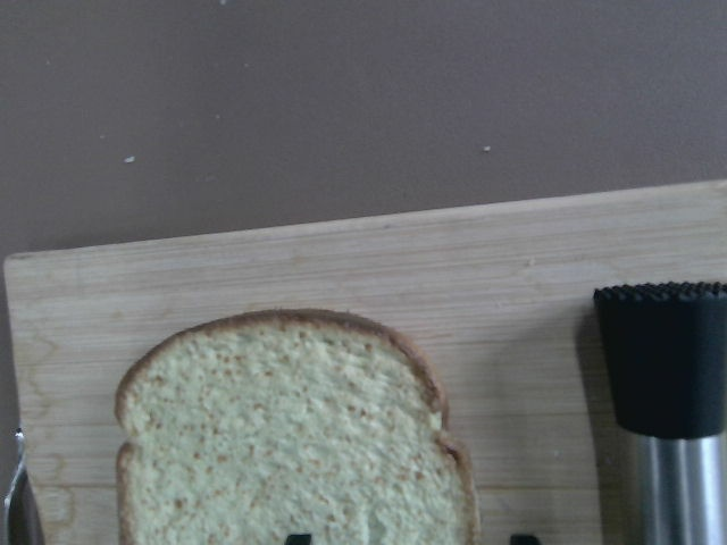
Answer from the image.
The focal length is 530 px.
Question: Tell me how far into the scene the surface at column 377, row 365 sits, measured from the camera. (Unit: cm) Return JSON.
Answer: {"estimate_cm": 14.9}

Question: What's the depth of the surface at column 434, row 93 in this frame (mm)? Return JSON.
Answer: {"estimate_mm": 179}

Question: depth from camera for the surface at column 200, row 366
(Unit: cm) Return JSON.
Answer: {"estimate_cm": 15.9}

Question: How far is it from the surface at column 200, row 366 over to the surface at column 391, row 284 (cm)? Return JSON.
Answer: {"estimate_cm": 6.4}

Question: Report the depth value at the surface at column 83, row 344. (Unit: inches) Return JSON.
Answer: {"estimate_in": 7.4}

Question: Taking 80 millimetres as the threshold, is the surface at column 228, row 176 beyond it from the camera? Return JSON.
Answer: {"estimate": true}

